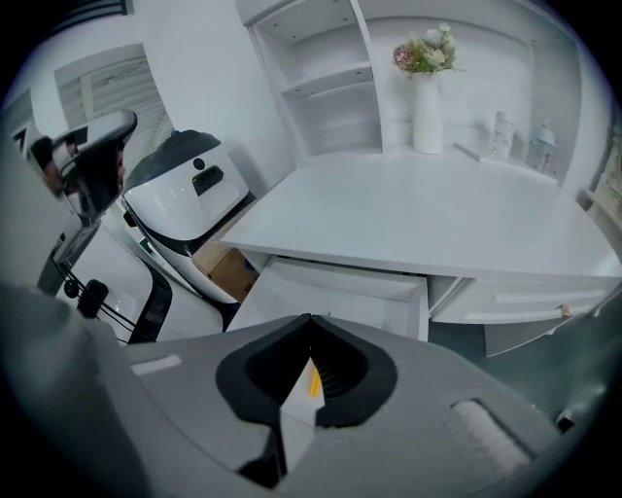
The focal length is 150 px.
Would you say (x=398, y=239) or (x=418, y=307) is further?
(x=418, y=307)

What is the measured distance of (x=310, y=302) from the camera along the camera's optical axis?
342mm

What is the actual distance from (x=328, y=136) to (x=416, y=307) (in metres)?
0.675

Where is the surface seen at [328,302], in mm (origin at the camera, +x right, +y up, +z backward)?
(39, -131, -332)

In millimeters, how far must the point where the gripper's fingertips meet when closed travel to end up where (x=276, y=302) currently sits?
287

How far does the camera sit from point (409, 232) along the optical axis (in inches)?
6.04

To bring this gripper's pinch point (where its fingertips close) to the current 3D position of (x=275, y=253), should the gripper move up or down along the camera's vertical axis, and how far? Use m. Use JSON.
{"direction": "up", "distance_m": 0.042}

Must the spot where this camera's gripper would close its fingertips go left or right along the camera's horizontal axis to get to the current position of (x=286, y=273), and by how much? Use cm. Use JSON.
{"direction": "left", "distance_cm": 5.9}

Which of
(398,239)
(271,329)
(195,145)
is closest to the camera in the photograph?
(271,329)

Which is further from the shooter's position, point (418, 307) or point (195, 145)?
point (195, 145)

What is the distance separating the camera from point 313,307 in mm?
331

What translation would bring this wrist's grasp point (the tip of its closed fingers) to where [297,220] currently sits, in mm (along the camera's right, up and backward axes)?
(-15, 95, -127)

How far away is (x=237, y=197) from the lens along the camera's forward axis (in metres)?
0.671

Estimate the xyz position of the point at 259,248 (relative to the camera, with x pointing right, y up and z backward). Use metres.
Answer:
(-0.079, -0.004, -0.220)

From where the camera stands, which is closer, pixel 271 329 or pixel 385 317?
pixel 271 329

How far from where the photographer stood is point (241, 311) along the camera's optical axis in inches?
10.95

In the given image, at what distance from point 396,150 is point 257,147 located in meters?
0.690

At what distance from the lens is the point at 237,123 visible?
611mm

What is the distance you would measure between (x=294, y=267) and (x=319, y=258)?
0.555ft

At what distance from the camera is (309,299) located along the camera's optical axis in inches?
13.76

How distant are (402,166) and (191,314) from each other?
108.2cm

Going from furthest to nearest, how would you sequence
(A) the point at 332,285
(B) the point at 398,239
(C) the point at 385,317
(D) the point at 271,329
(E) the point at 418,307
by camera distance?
(A) the point at 332,285
(C) the point at 385,317
(E) the point at 418,307
(B) the point at 398,239
(D) the point at 271,329

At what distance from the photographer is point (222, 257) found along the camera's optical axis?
37.0cm

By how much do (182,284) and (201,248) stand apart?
0.822 m

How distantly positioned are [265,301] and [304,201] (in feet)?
0.815

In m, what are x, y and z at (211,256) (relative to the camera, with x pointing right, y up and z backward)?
(-0.292, -0.030, -0.381)

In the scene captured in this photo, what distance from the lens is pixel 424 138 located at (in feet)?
0.996
